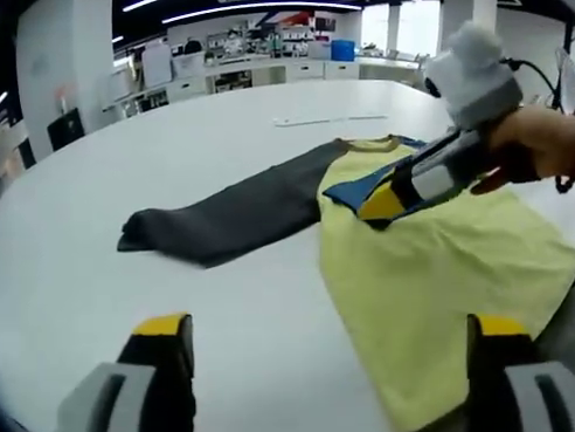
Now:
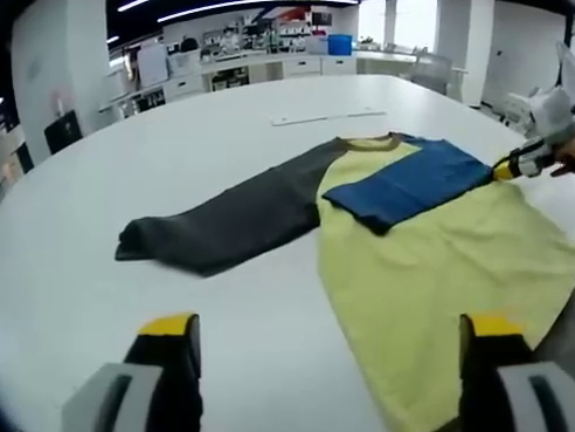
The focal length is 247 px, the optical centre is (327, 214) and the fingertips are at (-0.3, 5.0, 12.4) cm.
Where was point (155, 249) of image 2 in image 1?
[157, 240]
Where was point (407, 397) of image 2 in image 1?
[406, 388]
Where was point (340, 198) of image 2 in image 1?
[340, 195]
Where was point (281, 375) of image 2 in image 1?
[279, 364]
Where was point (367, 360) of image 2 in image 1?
[366, 351]
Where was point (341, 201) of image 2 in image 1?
[342, 198]
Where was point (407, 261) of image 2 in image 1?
[405, 256]
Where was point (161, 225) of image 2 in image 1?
[164, 217]
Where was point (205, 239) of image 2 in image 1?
[207, 232]
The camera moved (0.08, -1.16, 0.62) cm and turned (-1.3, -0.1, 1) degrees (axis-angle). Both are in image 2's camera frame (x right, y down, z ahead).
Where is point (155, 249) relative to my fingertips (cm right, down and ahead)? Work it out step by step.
Same point in image 1: (157, 240)
Lens distortion: too large to triangulate
Depth ≈ 22.9 cm
Right of the camera ≈ -19.7 cm
Down from the camera ≈ 3.9 cm
From the fingertips = (right, down, depth) - fingertips = (-19.7, 3.9, 22.9) - (-0.3, 5.0, 12.4) = (-19.4, -1.1, 10.5) cm
Would the fingertips close on that exact spot? no
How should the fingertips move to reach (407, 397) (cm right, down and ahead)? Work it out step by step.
Same point in image 1: (406, 388)
Lens distortion: too large to triangulate
Depth ≈ 13.8 cm
Right of the camera ≈ 5.9 cm
Down from the camera ≈ 13.4 cm
From the fingertips = (right, down, depth) - fingertips = (5.9, 13.4, 13.8) - (-0.3, 5.0, 12.4) = (6.2, 8.4, 1.4) cm
Would the fingertips close on that exact spot? no
